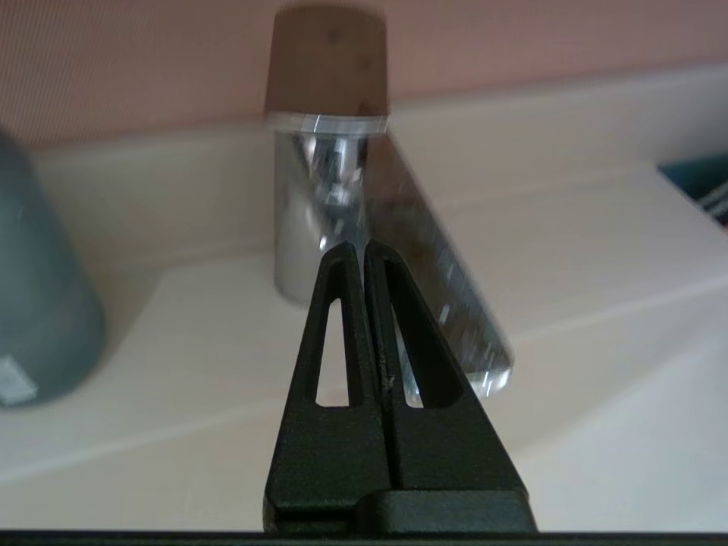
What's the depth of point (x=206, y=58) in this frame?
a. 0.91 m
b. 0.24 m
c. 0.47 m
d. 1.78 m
b. 0.24 m
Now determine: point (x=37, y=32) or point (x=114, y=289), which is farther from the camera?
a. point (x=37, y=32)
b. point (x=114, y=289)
b. point (x=114, y=289)
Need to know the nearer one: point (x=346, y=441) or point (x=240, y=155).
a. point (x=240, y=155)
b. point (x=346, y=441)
b. point (x=346, y=441)
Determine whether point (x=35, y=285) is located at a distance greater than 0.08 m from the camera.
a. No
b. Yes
b. Yes
